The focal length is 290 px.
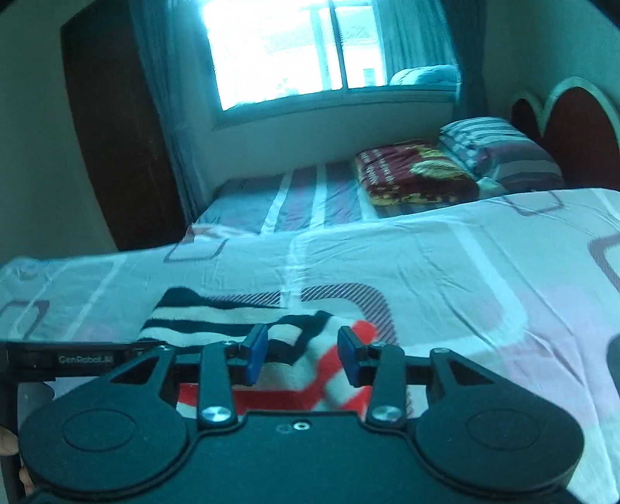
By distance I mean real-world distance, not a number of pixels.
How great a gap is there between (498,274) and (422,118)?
1701 mm

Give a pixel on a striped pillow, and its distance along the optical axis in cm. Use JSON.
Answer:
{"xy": [500, 151], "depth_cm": 99.3}

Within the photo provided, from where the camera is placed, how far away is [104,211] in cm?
201.8

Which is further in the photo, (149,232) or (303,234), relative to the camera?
(149,232)

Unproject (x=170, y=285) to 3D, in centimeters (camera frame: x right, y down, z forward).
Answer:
(-19.3, 3.1, 38.5)

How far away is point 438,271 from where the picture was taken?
1.014 ft

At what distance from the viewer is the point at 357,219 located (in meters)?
1.08

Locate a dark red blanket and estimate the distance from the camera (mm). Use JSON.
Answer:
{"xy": [411, 175], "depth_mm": 1100}

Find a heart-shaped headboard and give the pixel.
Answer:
(577,128)

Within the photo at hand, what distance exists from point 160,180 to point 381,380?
86.16 inches

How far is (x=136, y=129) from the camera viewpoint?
166.4 centimetres

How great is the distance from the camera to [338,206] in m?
1.21

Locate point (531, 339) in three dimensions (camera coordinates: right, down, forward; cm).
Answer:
(21.5, 7.1, 20.0)

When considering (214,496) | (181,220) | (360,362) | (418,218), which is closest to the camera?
(214,496)

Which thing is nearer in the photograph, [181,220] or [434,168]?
[434,168]

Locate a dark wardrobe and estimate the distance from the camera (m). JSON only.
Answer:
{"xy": [112, 128], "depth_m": 1.645}

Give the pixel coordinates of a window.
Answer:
[295, 50]

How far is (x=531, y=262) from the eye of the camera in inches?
10.83

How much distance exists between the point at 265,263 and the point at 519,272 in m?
0.33

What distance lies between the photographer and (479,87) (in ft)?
4.37

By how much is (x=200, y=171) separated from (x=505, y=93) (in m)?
2.16

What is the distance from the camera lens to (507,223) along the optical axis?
0.34m
